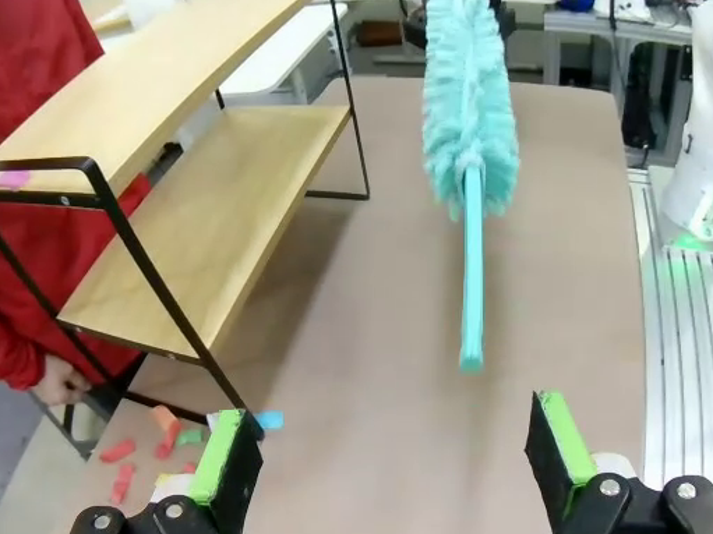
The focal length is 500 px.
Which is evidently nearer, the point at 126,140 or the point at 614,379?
the point at 126,140

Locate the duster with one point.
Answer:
(470, 115)

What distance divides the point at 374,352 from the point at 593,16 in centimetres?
170.4

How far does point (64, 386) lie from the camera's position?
2.218 feet

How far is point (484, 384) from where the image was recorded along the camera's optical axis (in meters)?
0.522

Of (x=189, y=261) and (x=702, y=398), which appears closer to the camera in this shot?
(x=189, y=261)

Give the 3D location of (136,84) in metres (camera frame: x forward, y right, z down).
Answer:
(0.381, -0.186, -0.155)

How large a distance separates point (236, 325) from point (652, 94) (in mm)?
2312

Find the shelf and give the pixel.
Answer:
(186, 87)

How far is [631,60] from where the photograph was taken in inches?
81.47

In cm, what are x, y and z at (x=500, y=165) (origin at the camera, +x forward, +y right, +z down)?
(32.4, 9.6, -6.8)

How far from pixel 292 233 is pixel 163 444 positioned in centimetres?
35.4

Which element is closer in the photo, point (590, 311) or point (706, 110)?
point (590, 311)

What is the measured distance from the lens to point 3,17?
0.451 meters

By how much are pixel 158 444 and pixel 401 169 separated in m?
0.546

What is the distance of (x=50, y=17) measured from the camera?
524 mm

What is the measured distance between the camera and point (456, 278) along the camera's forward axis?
0.631 metres

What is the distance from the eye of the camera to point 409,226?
71.0 cm

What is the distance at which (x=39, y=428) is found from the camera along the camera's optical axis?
5.203 feet
